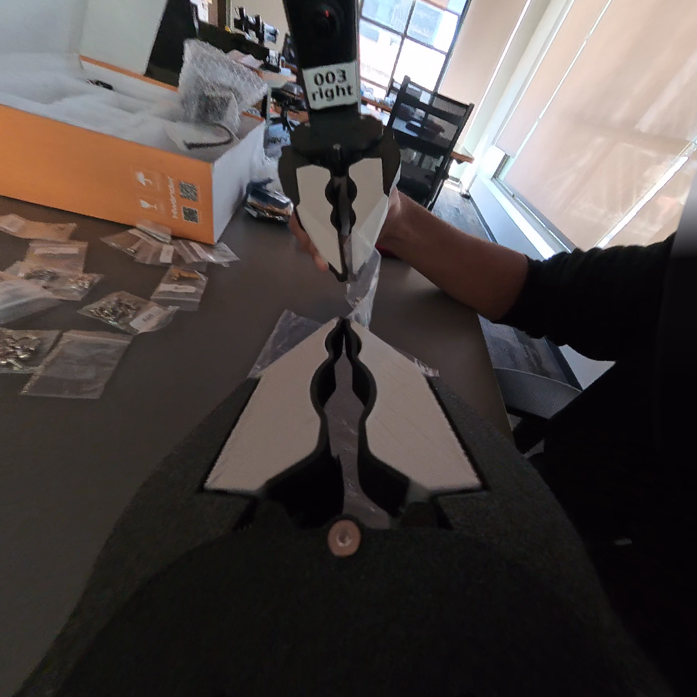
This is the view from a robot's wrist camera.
Estimate the depth separation of the surface at (676, 36) relative to the dark table @ (113, 433). Use cm. Just the number.
170.0

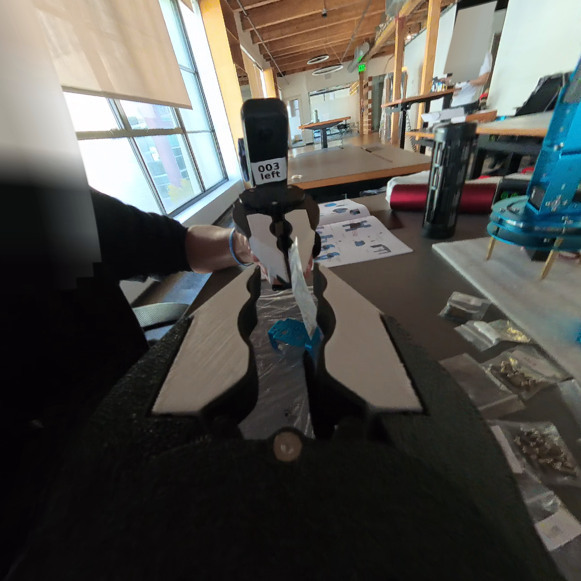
Estimate the depth separation of the surface at (223, 176) relative to the open manual @ (355, 235). Use cm. Just the number.
420.8

